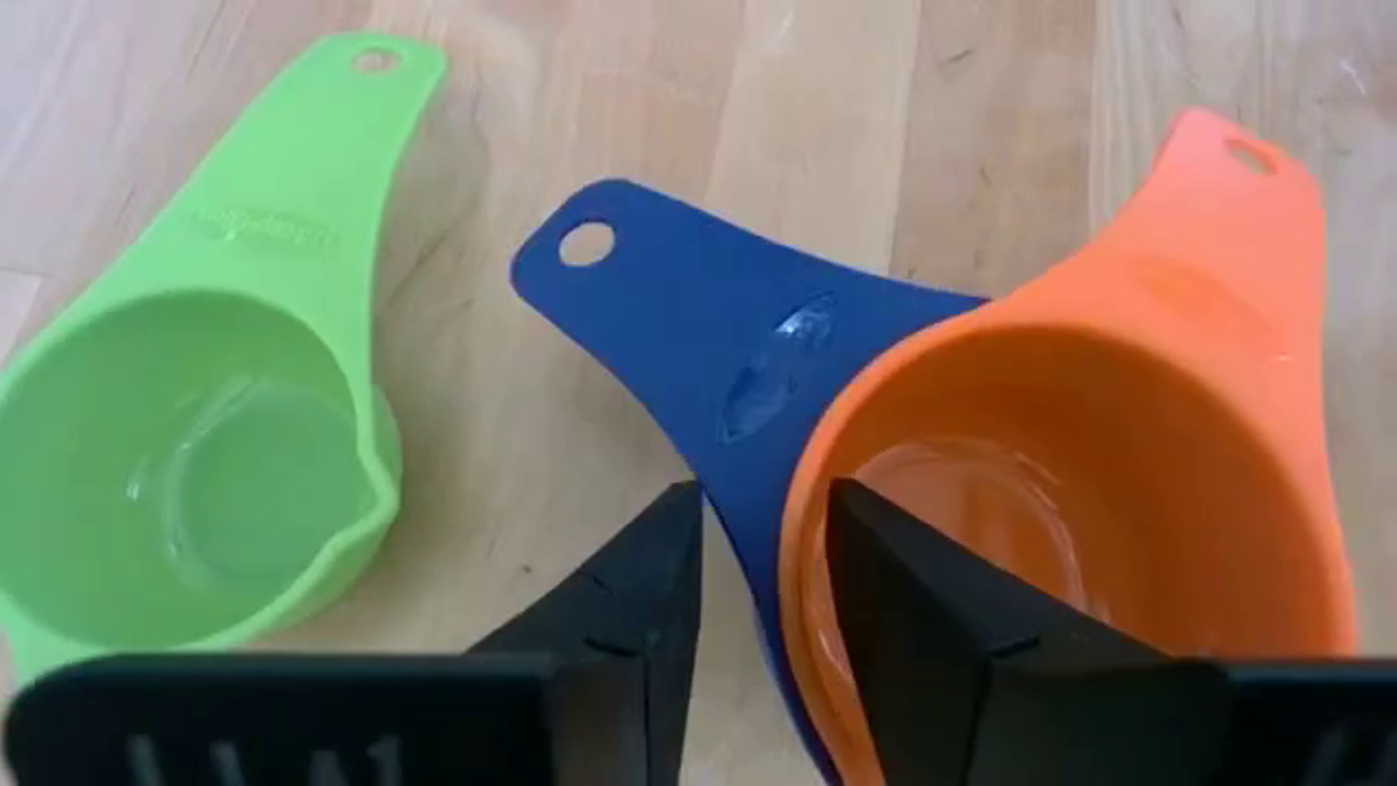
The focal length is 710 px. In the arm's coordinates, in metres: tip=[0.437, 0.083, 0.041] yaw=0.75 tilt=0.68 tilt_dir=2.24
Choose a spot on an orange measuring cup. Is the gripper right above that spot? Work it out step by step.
Orange measuring cup: pixel (1092, 503)
Spot straight below the gripper: (769, 523)
Offset right in the image ≈ 0.063 m
Offset up in the image ≈ 0.006 m
Image right, in the arm's axes = (cos(yaw), sin(yaw)) = (cos(0.75), sin(0.75)) = (0.732, 0.682)
Image up, in the arm's axes = (-sin(yaw), cos(yaw)) = (-0.682, 0.732)
Move = offset right * image right + offset up * image up = 0.063 * (0.732, 0.682) + 0.006 * (-0.682, 0.732) = (0.042, 0.047) m
New position = tip + move = (0.437, 0.083) + (0.042, 0.047) = (0.479, 0.130) m
Distance to move = sqrt(0.042^2 + 0.047^2) = 0.063 m
Lined up (within 0.02 m)? 0.063 >= 0.02, so no
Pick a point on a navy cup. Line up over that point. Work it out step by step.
Navy cup: pixel (721, 328)
Spot straight below the gripper: (769, 523)
Offset right in the image ≈ -0.007 m
Offset up in the image ≈ 0.029 m
Image right, in the arm's axes = (cos(yaw), sin(yaw)) = (cos(0.75), sin(0.75)) = (0.732, 0.682)
Image up, in the arm's axes = (-sin(yaw), cos(yaw)) = (-0.682, 0.732)
Move = offset right * image right + offset up * image up = -0.007 * (0.732, 0.682) + 0.029 * (-0.682, 0.732) = (-0.025, 0.016) m
New position = tip + move = (0.437, 0.083) + (-0.025, 0.016) = (0.412, 0.099) m
Distance to move = sqrt((-0.025)^2 + 0.016^2) = 0.030 m
Already lined up (within 0.02 m)? 0.030 >= 0.02, so no
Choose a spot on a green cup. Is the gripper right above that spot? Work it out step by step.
Green cup: pixel (199, 461)
Spot straight below the gripper: (769, 523)
Offset right in the image ≈ -0.110 m
Offset up in the image ≈ 0.016 m
Image right, in the arm's axes = (cos(yaw), sin(yaw)) = (cos(0.75), sin(0.75)) = (0.732, 0.682)
Image up, in the arm's axes = (-sin(yaw), cos(yaw)) = (-0.682, 0.732)
Move = offset right * image right + offset up * image up = -0.110 * (0.732, 0.682) + 0.016 * (-0.682, 0.732) = (-0.091, -0.063) m
New position = tip + move = (0.437, 0.083) + (-0.091, -0.063) = (0.346, 0.020) m
Distance to move = sqrt((-0.091)^2 + (-0.063)^2) = 0.111 m
Lined up (within 0.02 m)? 0.111 >= 0.02, so no
